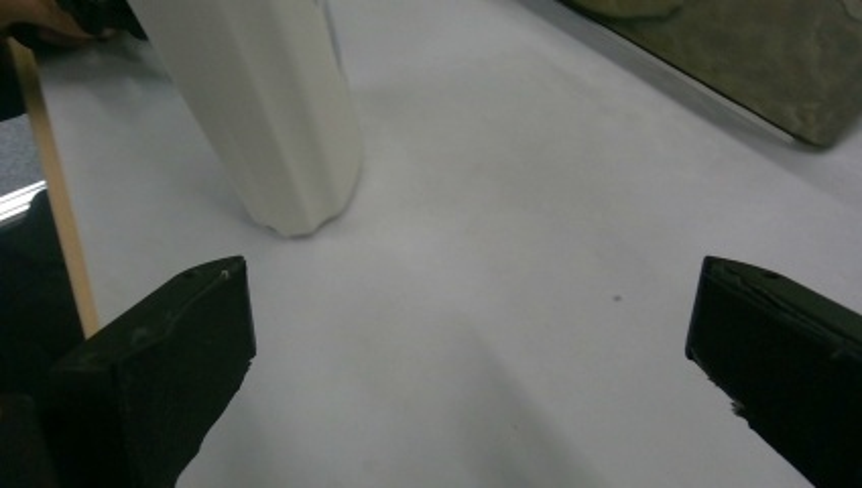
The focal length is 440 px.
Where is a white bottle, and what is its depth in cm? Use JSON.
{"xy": [247, 51], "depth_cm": 12.6}
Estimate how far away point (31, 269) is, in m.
0.193
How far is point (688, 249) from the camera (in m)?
0.183
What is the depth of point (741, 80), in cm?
21.9
